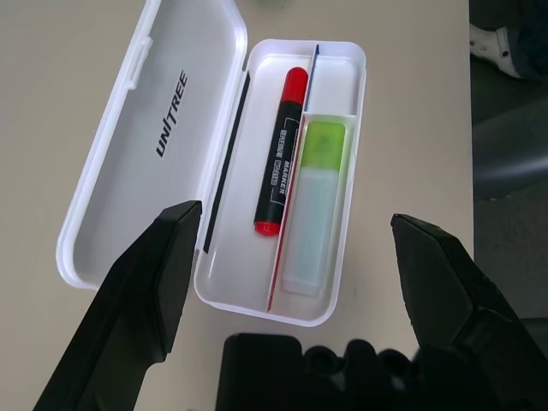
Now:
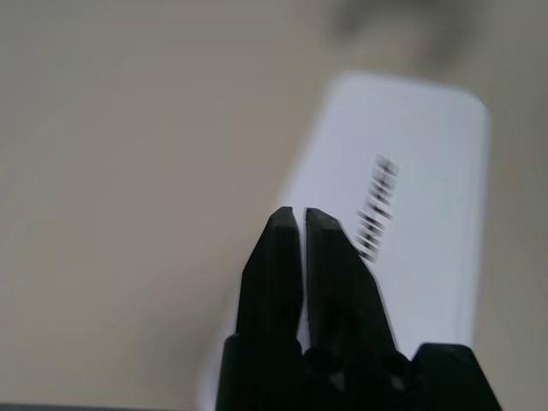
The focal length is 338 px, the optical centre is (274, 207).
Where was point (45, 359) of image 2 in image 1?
[86, 309]
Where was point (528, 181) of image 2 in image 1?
[397, 99]
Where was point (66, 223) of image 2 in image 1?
[61, 215]
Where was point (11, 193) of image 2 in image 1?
[6, 202]
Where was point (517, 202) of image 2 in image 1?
[389, 118]
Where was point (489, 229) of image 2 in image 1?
[370, 144]
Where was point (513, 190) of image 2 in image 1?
[386, 109]
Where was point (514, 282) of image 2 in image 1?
[387, 179]
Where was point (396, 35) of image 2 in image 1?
out of view
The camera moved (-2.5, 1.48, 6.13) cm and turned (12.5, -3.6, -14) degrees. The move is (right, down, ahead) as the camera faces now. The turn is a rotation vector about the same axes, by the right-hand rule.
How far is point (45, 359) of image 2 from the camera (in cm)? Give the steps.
Match in image 1: (86, 309)
Lens distortion: small
With the camera's turn undone = (86, 309) rotated by (-12.5, 3.6, 14) degrees = (71, 340)
Disparity in x = 71 - 45 = 26 px
Pixels from centre = 71 - 274 = -203 px
Depth = (focal length · move right - pixels from centre · move ahead) / disparity = (338 · (-2.5) - (-203) · 6.13) / 26 = (-845 - (-1244.39)) / 26 = 399.39 / 26 = 15.4 cm
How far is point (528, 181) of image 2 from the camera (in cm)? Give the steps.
Match in image 1: (397, 99)
Lens distortion: small
With the camera's turn undone = (397, 99) rotated by (-12.5, 3.6, 14) degrees = (430, 208)
Disparity in x = 430 - 528 = -98 px
Pixels from centre = 430 - 274 = 156 px
Depth = (focal length · move right - pixels from centre · move ahead) / disparity = (338 · (-2.5) - 156 · 6.13) / (-98) = (-845 - 956.28) / (-98) = -1801.28 / (-98) = 18.4 cm
